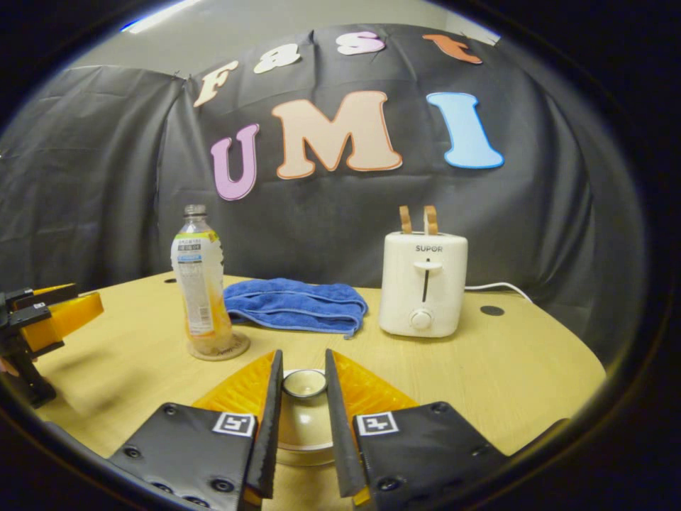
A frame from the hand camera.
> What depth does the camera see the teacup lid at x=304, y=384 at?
About 116 millimeters
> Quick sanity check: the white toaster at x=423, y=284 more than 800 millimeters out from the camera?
No
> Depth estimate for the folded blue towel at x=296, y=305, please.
About 409 millimeters
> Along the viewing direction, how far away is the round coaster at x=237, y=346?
About 283 millimeters
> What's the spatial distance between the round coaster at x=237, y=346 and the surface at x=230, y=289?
About 199 millimeters
